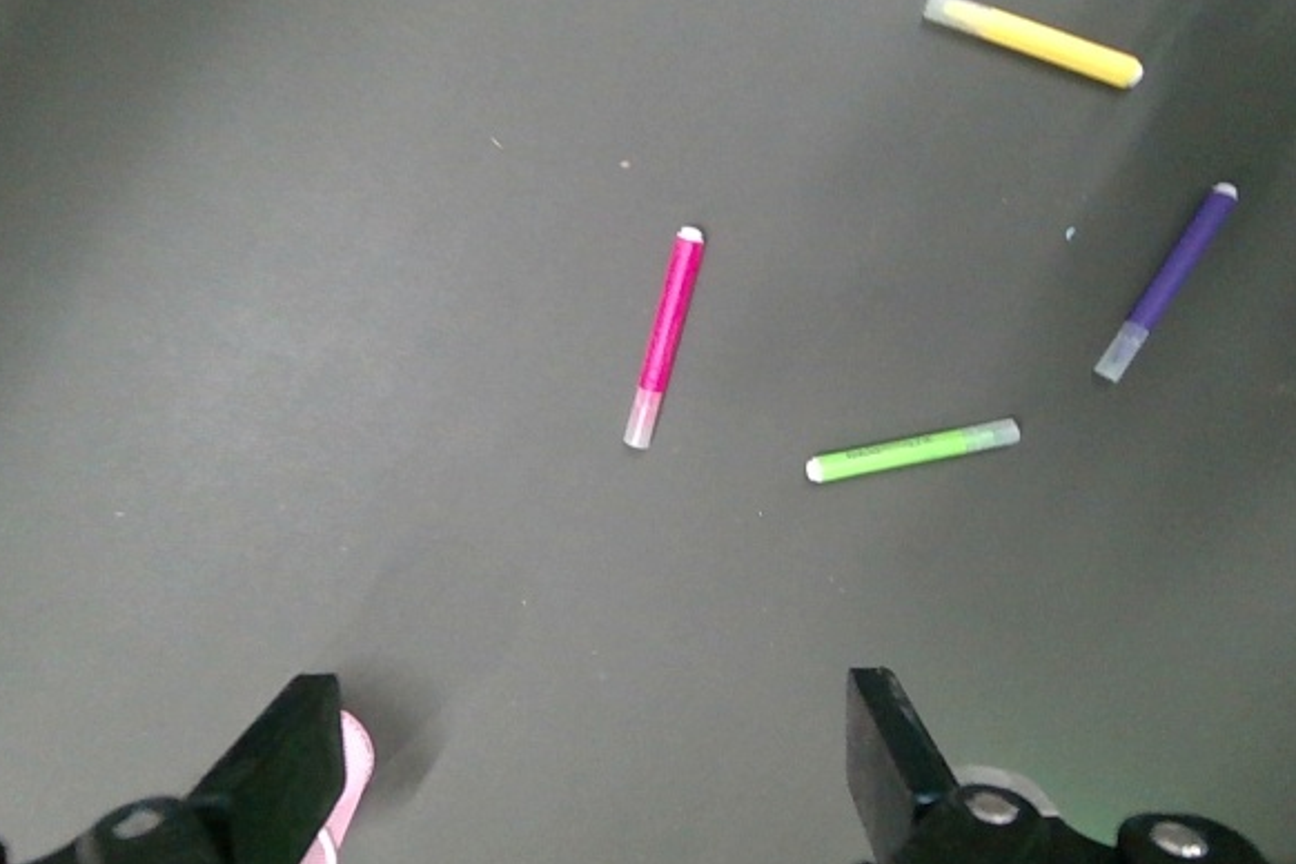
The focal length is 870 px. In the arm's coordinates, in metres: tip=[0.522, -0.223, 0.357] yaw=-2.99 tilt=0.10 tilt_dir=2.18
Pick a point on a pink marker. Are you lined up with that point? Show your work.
Pink marker: pixel (686, 252)
Where the gripper would land: (609, 400)
Error right in the picture ≈ 0.048 m
Error up in the picture ≈ 0.088 m
Picture right, in the arm's axes = (cos(yaw), sin(yaw)) = (cos(-2.99), sin(-2.99)) = (-0.989, -0.151)
Picture up, in the arm's axes = (-sin(yaw), cos(yaw)) = (0.151, -0.989)
Move = error right · picture right + error up · picture up = 0.048 · (-0.989, -0.151) + 0.088 · (0.151, -0.989) = (-0.034, -0.094) m
Target = tip + move = (0.522, -0.223) + (-0.034, -0.094) = (0.488, -0.317) m
Length of the move = √((-0.034)² + (-0.094)²) = 0.100 m
Lined up (within 0.02 m)? 0.100 ≥ 0.02, so no
